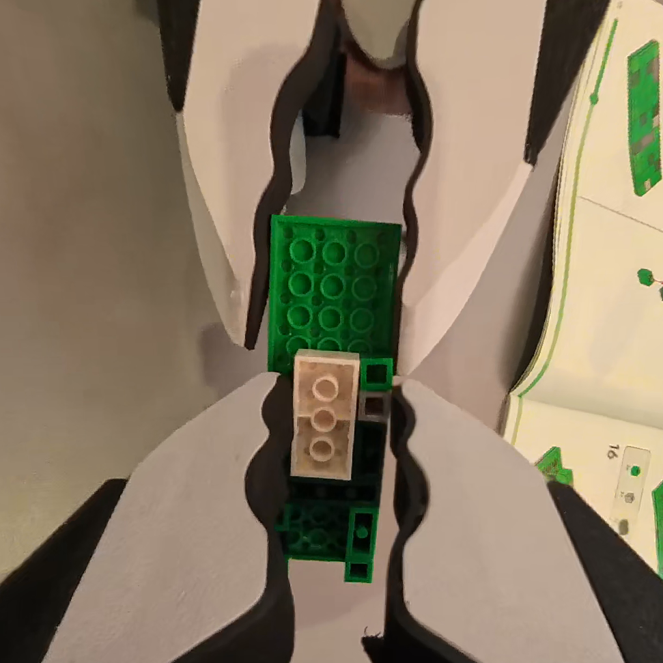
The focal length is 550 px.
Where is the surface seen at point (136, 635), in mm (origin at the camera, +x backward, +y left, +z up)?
(-63, 24, -38)

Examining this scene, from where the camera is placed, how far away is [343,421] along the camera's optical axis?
13.8cm

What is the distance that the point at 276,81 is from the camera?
0.136 m

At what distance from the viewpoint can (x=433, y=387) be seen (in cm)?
24.6

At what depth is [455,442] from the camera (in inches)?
3.97

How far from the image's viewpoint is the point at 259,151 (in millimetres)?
136

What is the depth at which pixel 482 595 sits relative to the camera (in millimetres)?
68

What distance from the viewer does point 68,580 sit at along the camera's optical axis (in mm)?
71

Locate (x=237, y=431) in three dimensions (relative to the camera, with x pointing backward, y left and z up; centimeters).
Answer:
(-10.4, 1.8, -2.0)

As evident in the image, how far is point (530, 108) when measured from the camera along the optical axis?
129 millimetres

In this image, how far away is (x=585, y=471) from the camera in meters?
0.261
